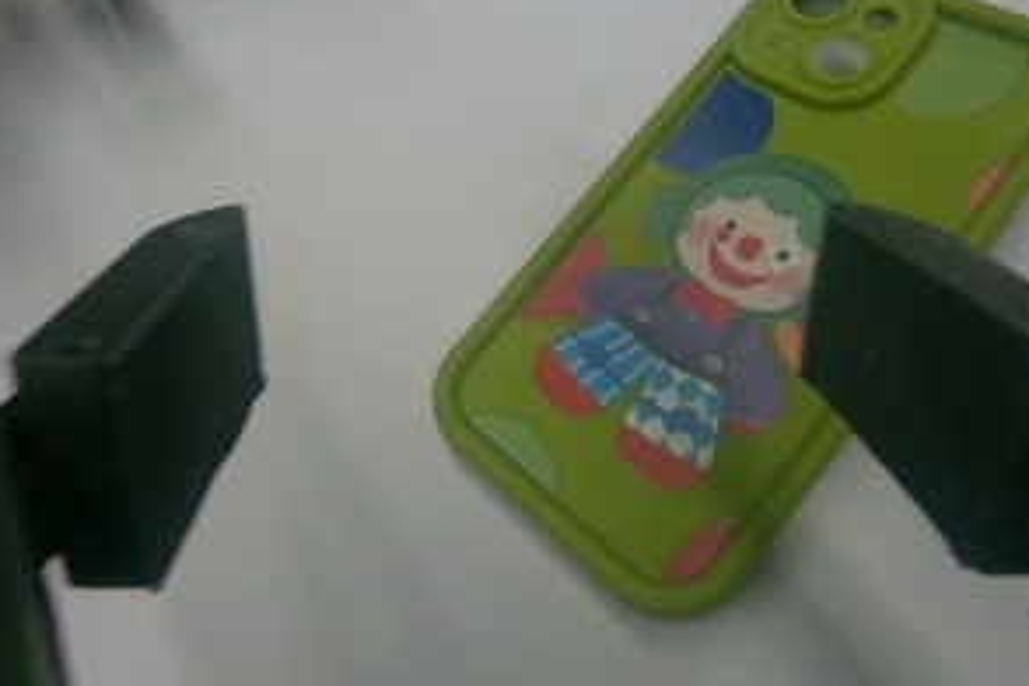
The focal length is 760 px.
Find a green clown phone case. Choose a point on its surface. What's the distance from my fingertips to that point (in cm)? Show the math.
Where the fingertips would meet: pixel (538, 310), depth: about 11.2 cm
Green clown phone case: pixel (880, 92), depth: about 16.9 cm
Ahead = object depth - fingertip depth = 16.9 - 11.2 = 5.7 cm
Right of the fingertips: about 8.1 cm
Down from the fingertips: about -4.5 cm
Total distance = sqrt(ahead^2 + right^2 + down^2) = sqrt(5.7^2 + 8.1^2 + (-4.5)^2) = 10.9 cm
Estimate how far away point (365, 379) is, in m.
0.19
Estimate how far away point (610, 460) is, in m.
0.15
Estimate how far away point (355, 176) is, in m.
0.22
